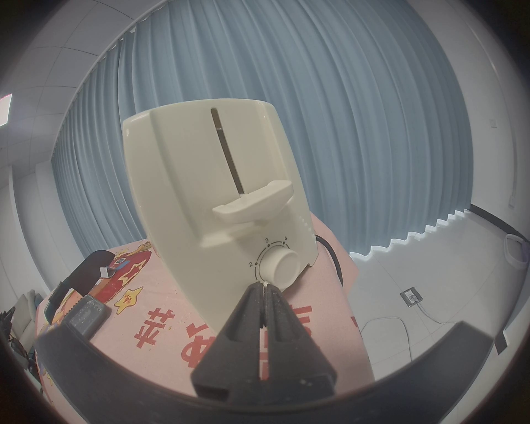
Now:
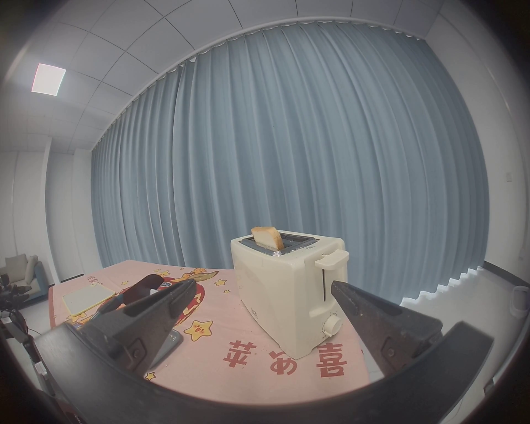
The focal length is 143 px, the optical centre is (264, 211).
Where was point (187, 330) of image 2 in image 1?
[117, 303]
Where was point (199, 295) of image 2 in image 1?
[143, 261]
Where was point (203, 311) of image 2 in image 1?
[140, 277]
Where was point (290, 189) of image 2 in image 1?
hidden
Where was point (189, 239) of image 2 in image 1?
hidden
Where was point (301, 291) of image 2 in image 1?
[147, 174]
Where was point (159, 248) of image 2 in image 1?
[134, 233]
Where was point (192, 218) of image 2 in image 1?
hidden
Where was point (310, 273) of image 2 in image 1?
[170, 135]
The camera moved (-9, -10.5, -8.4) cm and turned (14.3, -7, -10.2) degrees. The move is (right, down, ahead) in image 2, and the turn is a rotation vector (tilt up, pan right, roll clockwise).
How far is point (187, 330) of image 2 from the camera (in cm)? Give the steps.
Same point in image 1: (117, 303)
Lens distortion: too large to triangulate
Depth ≈ 21.7 cm
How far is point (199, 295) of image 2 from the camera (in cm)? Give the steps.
Same point in image 1: (143, 261)
Lens distortion: too large to triangulate
Depth ≈ 35.7 cm
